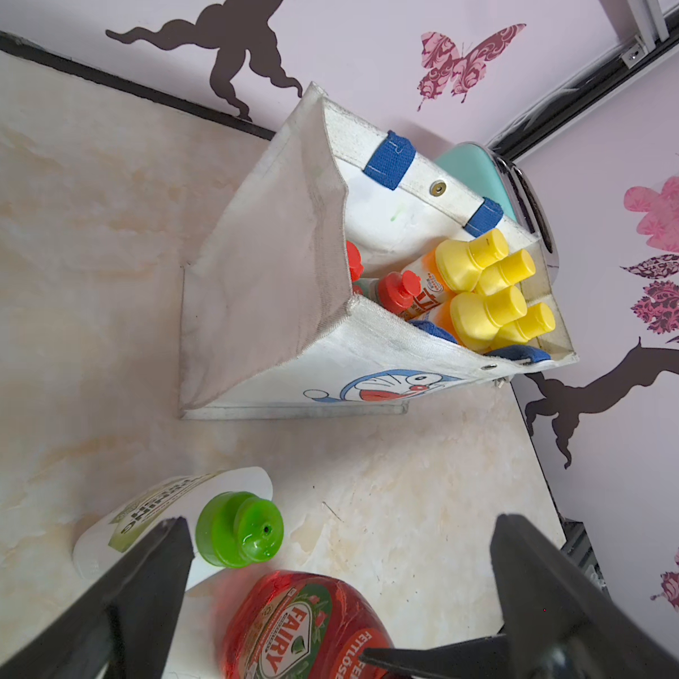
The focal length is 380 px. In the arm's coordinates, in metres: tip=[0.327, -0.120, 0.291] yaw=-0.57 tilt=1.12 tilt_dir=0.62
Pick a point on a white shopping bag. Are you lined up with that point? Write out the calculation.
White shopping bag: at (291, 347)
Where the gripper would land, going straight down: (113, 551)
Error right in the picture ≈ 0.041 m
Error up in the picture ≈ 0.102 m
Picture right, in the arm's axes = (cos(yaw), sin(yaw)) = (cos(-0.57), sin(-0.57)) = (0.842, -0.540)
Picture up, in the arm's axes = (-sin(yaw), cos(yaw)) = (0.540, 0.842)
Move = error right × picture right + error up × picture up = 0.041 × (0.842, -0.540) + 0.102 × (0.540, 0.842) = (0.090, 0.064) m
New position = tip + move = (0.327, -0.120) + (0.090, 0.064) = (0.417, -0.056) m
Length of the move = √(0.090² + 0.064²) = 0.110 m
Lined up (within 0.02 m)? 0.110 ≥ 0.02, so no
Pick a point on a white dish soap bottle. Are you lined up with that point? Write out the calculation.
White dish soap bottle: at (227, 507)
Where the gripper would land, going straight down: (113, 551)
Error right in the picture ≈ 0.009 m
Error up in the picture ≈ 0.014 m
Picture right, in the arm's axes = (cos(yaw), sin(yaw)) = (cos(-0.57), sin(-0.57)) = (0.842, -0.540)
Picture up, in the arm's axes = (-sin(yaw), cos(yaw)) = (0.540, 0.842)
Move = error right × picture right + error up × picture up = 0.009 × (0.842, -0.540) + 0.014 × (0.540, 0.842) = (0.015, 0.007) m
New position = tip + move = (0.327, -0.120) + (0.015, 0.007) = (0.342, -0.113) m
Length of the move = √(0.015² + 0.007²) = 0.017 m
Lined up (within 0.02 m)? 0.017 < 0.02, so yes
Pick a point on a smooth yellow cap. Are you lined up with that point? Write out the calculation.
Smooth yellow cap: at (536, 323)
Where the gripper would land, going straight down: (113, 551)
Error right in the picture ≈ 0.275 m
Error up in the picture ≈ 0.176 m
Picture right, in the arm's axes = (cos(yaw), sin(yaw)) = (cos(-0.57), sin(-0.57)) = (0.842, -0.540)
Picture up, in the arm's axes = (-sin(yaw), cos(yaw)) = (0.540, 0.842)
Move = error right × picture right + error up × picture up = 0.275 × (0.842, -0.540) + 0.176 × (0.540, 0.842) = (0.327, 0.000) m
New position = tip + move = (0.327, -0.120) + (0.327, 0.000) = (0.654, -0.120) m
Length of the move = √(0.327² + 0.000²) = 0.327 m
Lined up (within 0.02 m)? 0.327 ≥ 0.02, so no
